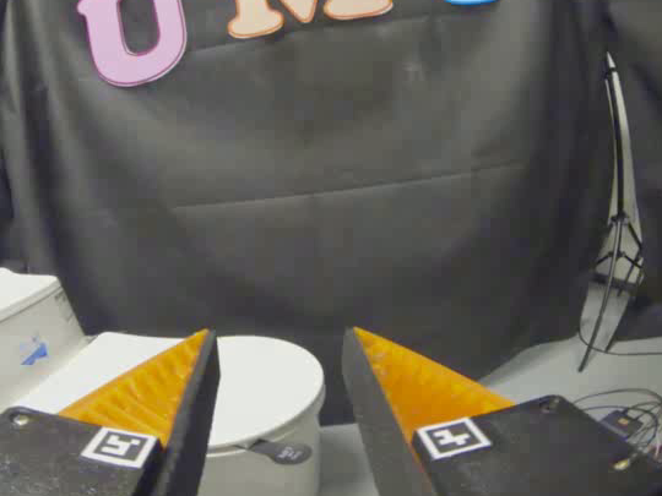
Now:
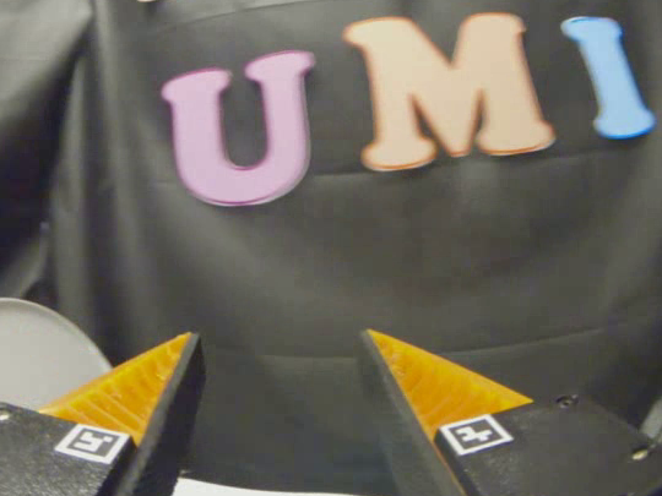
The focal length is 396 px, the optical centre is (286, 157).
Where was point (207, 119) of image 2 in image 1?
[111, 22]
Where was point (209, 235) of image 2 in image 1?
[121, 111]
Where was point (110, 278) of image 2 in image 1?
[51, 159]
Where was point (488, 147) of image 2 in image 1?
[332, 13]
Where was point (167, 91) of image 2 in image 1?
[80, 7]
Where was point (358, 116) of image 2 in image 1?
[224, 2]
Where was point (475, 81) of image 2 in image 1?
out of view
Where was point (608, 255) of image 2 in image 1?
[466, 102]
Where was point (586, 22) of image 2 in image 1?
out of view
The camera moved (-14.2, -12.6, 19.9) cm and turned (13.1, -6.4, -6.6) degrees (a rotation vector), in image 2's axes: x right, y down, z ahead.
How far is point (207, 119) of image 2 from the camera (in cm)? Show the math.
In image 1: (111, 22)
Lens distortion: too large to triangulate
Estimated depth ≈ 75.8 cm
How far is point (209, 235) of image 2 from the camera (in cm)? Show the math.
In image 1: (121, 111)
Lens distortion: too large to triangulate
Estimated depth ≈ 69.1 cm
